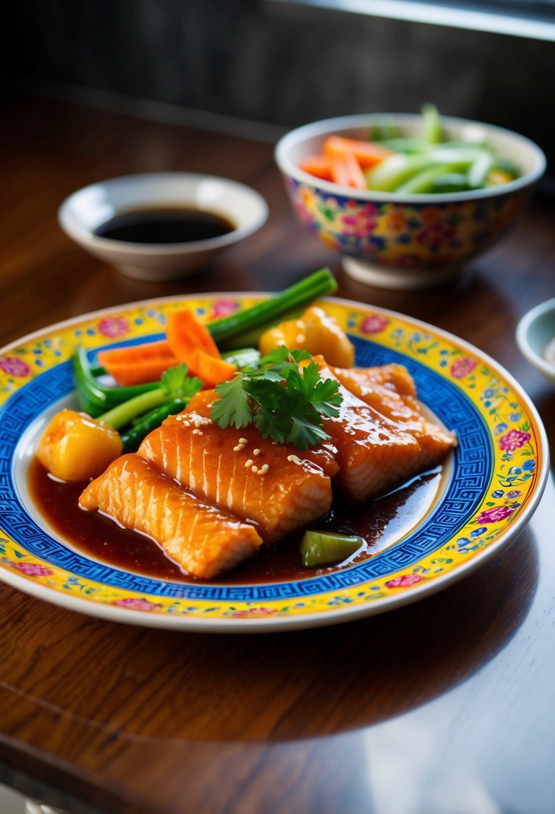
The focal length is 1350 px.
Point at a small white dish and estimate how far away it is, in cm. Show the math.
Location: (161, 195)
Opposite edges: (61, 226), (266, 211)
Apparent span = sqrt((266 - 61)**2 + (226 - 211)**2) = 206 px
Actual span ~ 11.1 cm
Depth = focal length * actual span / apparent span = 1350 * 11.1 / 206 = 72.7 cm
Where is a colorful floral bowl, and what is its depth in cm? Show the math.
Location: (407, 218)
Opposite edges: (292, 201), (521, 208)
Apparent span = sqrt((521 - 292)**2 + (208 - 201)**2) = 229 px
Actual span ~ 11.4 cm
Depth = focal length * actual span / apparent span = 1350 * 11.4 / 229 = 67.2 cm
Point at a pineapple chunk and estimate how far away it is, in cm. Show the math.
Location: (312, 338)
Opposite edges: (264, 331), (352, 345)
Apparent span = sqrt((352 - 264)**2 + (345 - 331)**2) = 89 px
Actual span ~ 3.9 cm
Depth = focal length * actual span / apparent span = 1350 * 3.9 / 89 = 59.2 cm
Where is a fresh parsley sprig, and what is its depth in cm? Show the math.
Location: (279, 399)
Opposite edges: (217, 399), (341, 400)
Apparent span = sqrt((341 - 217)**2 + (400 - 399)**2) = 124 px
Actual span ~ 4.8 cm
Depth = focal length * actual span / apparent span = 1350 * 4.8 / 124 = 52.3 cm
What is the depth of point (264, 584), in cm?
48.5
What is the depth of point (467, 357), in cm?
59.1
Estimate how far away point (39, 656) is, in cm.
47.4
